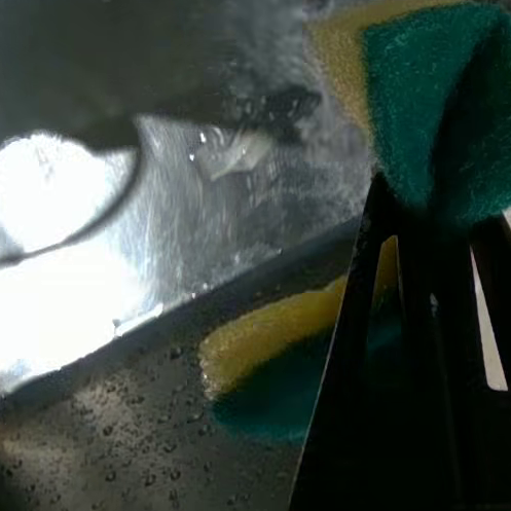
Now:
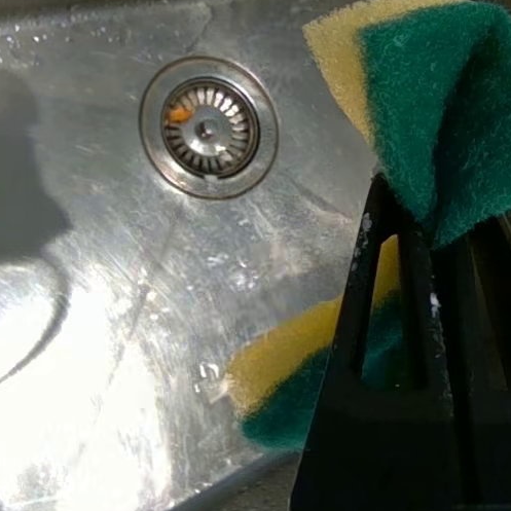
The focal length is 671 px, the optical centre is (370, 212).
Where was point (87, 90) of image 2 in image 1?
out of view
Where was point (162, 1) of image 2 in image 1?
out of view
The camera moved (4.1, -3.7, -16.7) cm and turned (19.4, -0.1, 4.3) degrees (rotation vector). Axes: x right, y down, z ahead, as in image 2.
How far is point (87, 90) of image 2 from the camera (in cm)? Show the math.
Match in image 1: out of view, so can't triangulate
Estimated depth ≈ 50.0 cm
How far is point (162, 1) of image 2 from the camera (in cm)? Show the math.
Match in image 1: out of view, so can't triangulate
Estimated depth ≈ 53.4 cm
